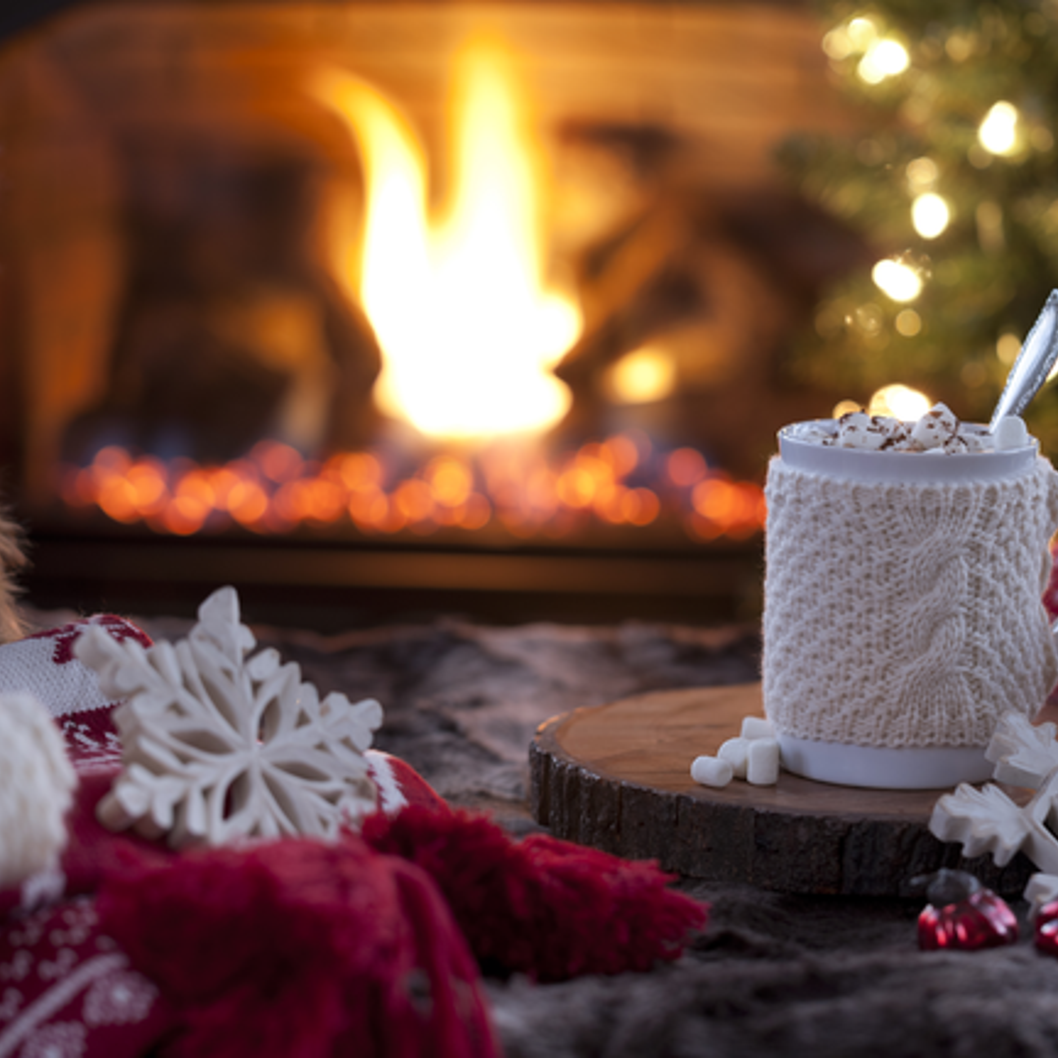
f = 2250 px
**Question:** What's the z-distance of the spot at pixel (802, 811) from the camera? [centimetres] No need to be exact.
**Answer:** 77 centimetres

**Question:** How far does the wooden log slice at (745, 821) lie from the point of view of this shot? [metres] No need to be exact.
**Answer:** 0.78 metres

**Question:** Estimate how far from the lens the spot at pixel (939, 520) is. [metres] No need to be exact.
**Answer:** 0.77 metres

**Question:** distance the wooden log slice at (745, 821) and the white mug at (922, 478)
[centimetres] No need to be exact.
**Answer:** 13 centimetres

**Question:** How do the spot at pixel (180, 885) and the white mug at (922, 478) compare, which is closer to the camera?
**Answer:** The spot at pixel (180, 885)

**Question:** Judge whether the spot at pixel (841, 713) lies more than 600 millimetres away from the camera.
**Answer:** Yes

